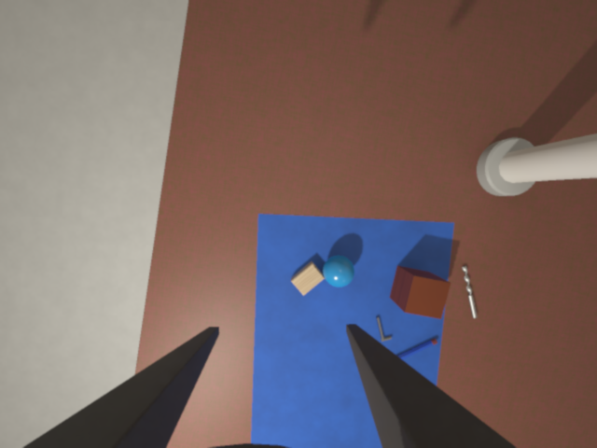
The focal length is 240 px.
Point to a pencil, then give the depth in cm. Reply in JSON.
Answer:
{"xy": [418, 348], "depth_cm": 41.9}

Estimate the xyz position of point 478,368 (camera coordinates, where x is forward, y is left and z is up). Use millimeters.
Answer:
(434, -320, -257)

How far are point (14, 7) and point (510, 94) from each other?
1665mm

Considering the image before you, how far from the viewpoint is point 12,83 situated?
967 millimetres

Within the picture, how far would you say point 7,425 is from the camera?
110.2 centimetres

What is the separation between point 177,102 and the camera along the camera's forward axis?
37.5cm

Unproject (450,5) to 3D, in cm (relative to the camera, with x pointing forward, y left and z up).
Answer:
(37.4, -23.3, 33.6)

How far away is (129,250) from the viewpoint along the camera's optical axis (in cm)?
104.5

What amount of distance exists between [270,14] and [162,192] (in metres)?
0.318

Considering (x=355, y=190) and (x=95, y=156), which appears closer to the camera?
(x=355, y=190)

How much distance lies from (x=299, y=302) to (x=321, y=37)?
0.421m

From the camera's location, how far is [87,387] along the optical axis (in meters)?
1.098

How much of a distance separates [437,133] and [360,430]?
53.2 cm

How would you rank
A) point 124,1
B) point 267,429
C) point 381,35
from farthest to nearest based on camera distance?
point 124,1 > point 267,429 > point 381,35

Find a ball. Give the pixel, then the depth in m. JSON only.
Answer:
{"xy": [339, 271], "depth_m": 0.359}

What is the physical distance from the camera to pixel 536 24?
382 millimetres

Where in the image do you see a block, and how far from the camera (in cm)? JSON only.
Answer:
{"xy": [307, 278], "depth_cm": 39.0}

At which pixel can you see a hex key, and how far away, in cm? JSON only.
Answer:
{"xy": [381, 330], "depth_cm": 41.5}

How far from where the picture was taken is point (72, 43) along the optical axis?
96.1cm

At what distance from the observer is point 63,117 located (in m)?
0.986

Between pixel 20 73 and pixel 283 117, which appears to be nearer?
pixel 283 117
